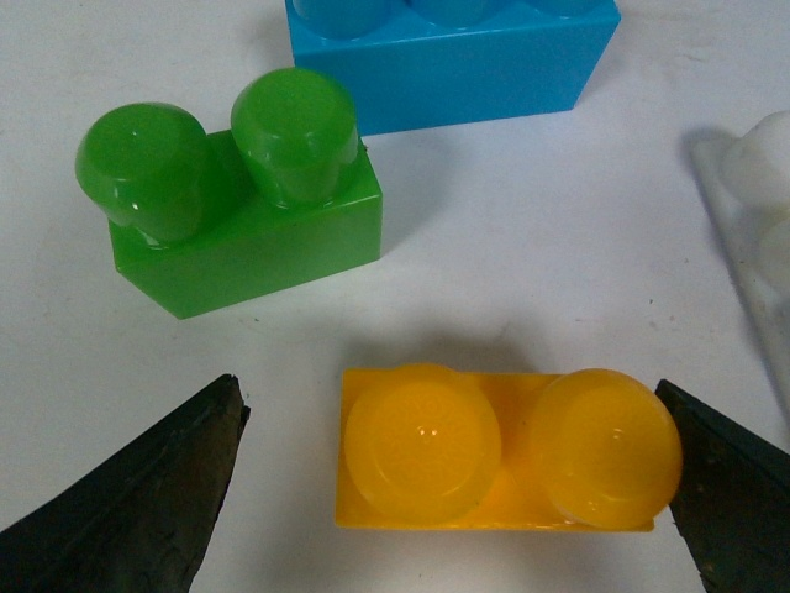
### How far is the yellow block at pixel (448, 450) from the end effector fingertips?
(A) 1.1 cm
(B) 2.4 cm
B

